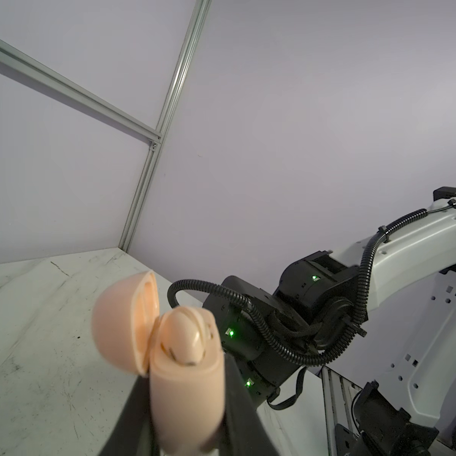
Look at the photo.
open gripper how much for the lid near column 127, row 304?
1.9 centimeters.
